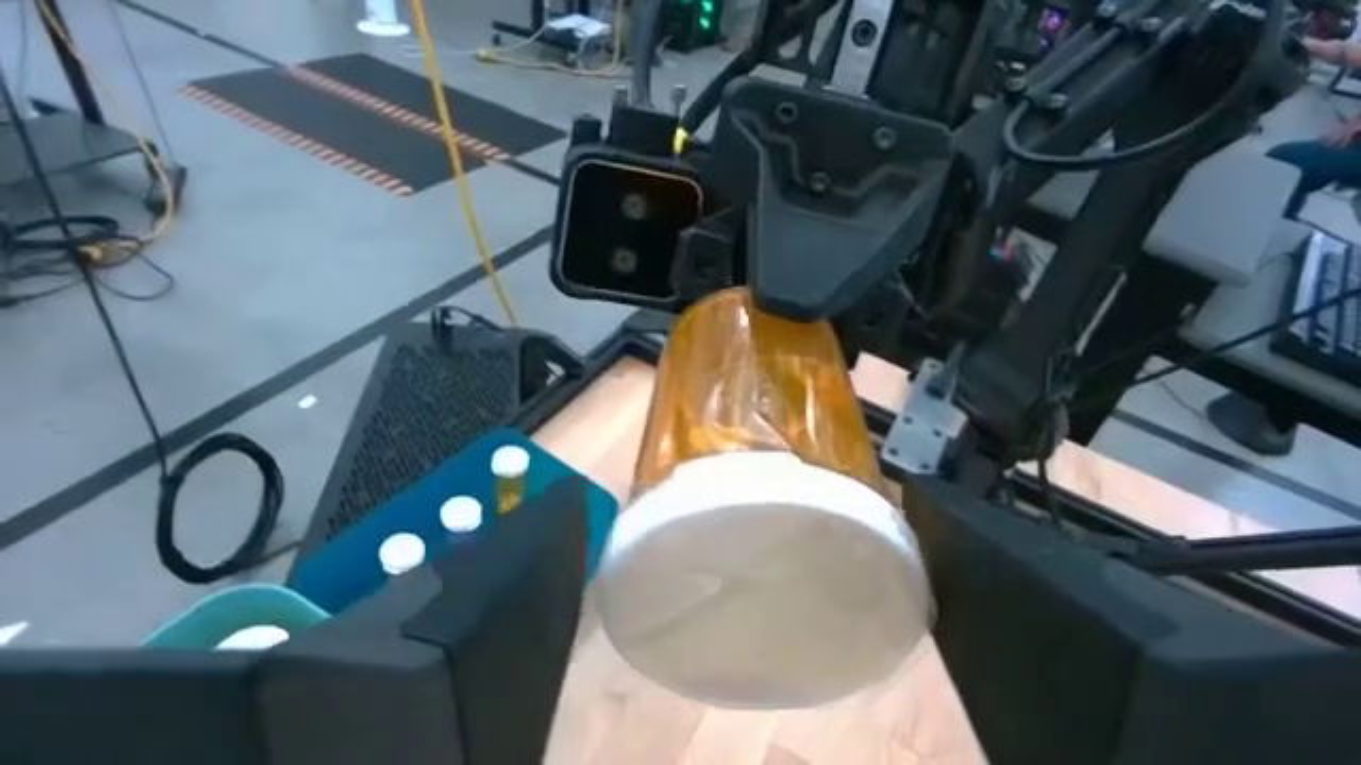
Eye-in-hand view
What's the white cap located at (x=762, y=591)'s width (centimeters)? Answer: 4.6 centimeters
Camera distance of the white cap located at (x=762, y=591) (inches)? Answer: 3.7 inches
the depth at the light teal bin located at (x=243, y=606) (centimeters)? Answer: 38.9 centimeters
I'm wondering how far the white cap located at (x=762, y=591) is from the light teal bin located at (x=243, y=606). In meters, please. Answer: 0.406 meters
